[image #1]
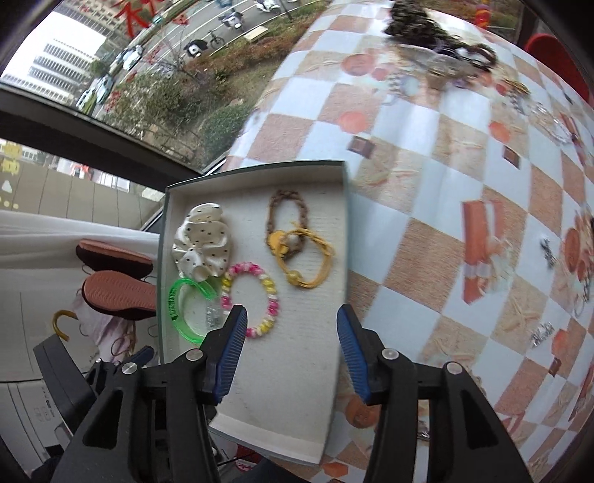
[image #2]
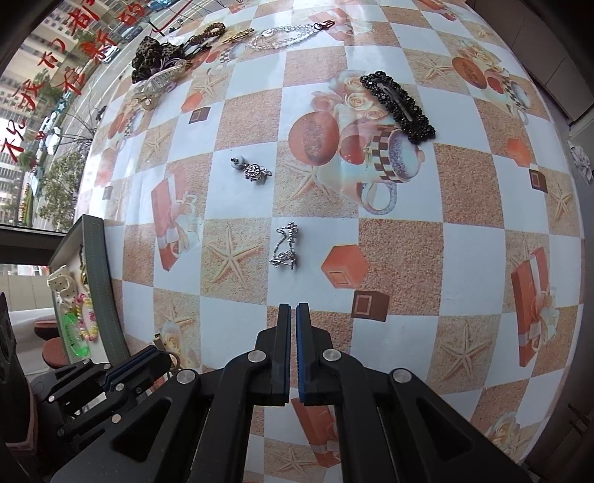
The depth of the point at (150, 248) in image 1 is 65.3 centimetres.
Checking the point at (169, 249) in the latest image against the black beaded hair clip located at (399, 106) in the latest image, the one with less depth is the black beaded hair clip located at (399, 106) in the latest image.
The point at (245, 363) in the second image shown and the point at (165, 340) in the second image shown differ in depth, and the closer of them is the point at (245, 363) in the second image shown.
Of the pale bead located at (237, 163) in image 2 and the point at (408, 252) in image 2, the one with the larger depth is the pale bead located at (237, 163) in image 2.
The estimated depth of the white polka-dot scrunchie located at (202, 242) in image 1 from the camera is 20.7 centimetres.
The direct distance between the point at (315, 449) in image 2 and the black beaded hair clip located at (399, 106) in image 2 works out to 30.4 centimetres.
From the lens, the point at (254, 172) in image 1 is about 20.8 centimetres away.
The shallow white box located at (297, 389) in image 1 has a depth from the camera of 20.1 centimetres.
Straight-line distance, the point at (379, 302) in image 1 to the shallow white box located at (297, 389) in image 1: 11.9 centimetres.
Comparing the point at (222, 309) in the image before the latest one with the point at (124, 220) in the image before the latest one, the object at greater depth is the point at (124, 220) in the image before the latest one.
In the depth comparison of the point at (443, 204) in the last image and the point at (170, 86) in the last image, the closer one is the point at (443, 204) in the last image.
